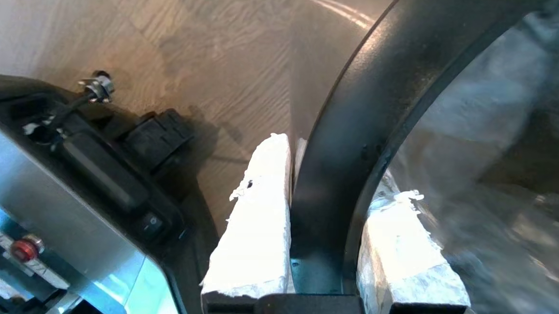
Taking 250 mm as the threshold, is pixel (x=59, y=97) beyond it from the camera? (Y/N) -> Y.
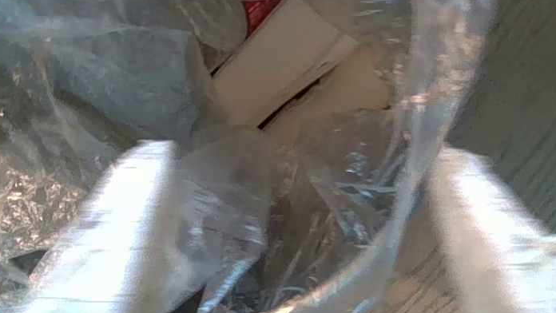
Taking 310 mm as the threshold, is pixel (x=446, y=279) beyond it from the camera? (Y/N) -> Y.
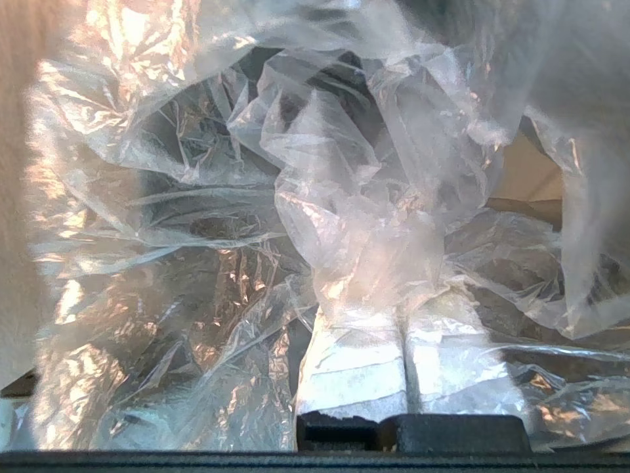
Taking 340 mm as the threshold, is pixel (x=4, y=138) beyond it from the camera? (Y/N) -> Y.
